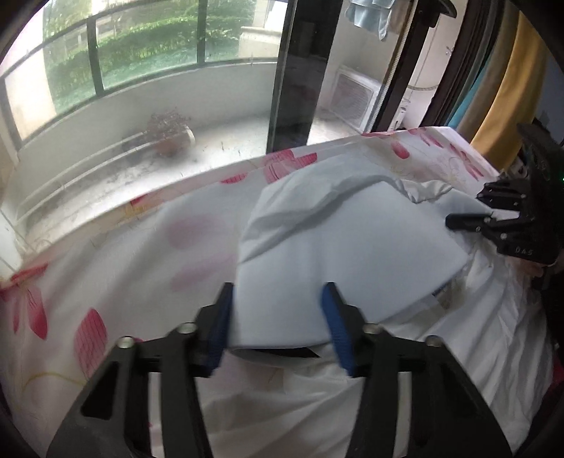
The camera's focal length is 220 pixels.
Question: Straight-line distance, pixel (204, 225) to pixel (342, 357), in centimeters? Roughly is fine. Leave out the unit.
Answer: 12

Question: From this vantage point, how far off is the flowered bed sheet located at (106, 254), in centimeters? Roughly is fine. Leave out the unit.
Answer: 12

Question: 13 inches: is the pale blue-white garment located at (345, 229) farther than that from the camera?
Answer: No

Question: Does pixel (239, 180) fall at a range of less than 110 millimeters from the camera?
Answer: No

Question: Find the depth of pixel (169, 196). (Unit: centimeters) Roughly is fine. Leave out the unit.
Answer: 16

